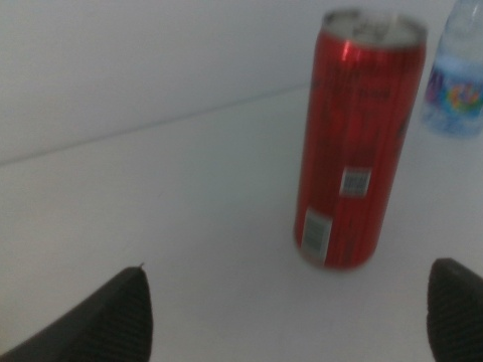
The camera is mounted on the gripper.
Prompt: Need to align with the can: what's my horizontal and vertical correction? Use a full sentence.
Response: To point right at the can, I need to shift 42 mm right and 2 mm up.

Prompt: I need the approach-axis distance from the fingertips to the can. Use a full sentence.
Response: The fingertips would come level with the can after a forward move of 131 mm.

